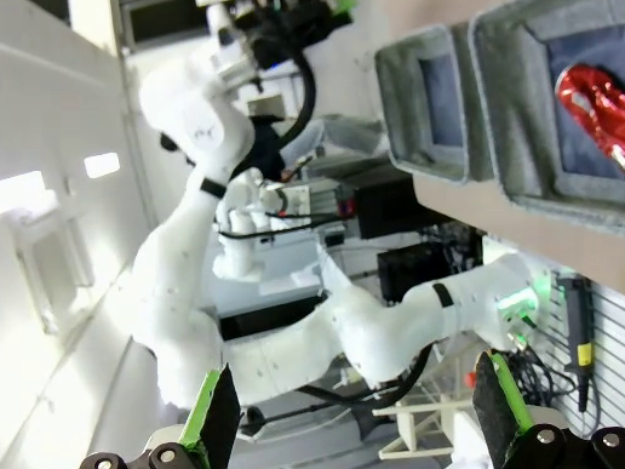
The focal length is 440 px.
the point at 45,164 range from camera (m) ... 2.90
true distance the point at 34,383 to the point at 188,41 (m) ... 5.06
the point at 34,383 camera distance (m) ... 2.00
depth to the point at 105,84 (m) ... 4.85
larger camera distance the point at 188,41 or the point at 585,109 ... point at 188,41
